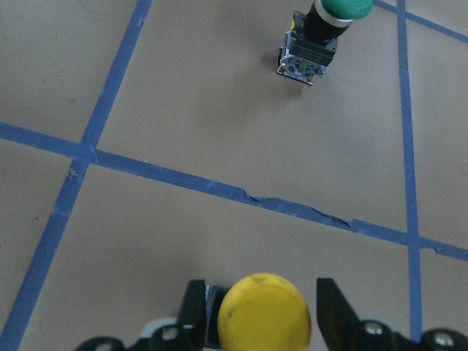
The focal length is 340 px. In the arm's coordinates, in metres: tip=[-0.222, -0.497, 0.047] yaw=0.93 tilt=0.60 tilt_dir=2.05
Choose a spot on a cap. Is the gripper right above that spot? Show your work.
Cap: pixel (265, 313)
Going straight down, the gripper lands at: (260, 298)
Error right in the picture ≈ -0.005 m
Error up in the picture ≈ -0.008 m
Picture right, in the arm's axes = (cos(yaw), sin(yaw)) = (cos(0.93), sin(0.93)) = (0.598, 0.802)
Picture up, in the arm's axes = (-sin(yaw), cos(yaw)) = (-0.802, 0.598)
Move = error right × picture right + error up × picture up = -0.005 × (0.598, 0.802) + (-0.008) × (-0.802, 0.598) = (0.003, -0.009) m
Target = tip + move = (-0.222, -0.497) + (0.003, -0.009) = (-0.219, -0.506) m
Distance to move = √(0.003² + (-0.009)²) = 0.009 m
Lined up (within 0.02 m)? 0.009 < 0.02, so yes
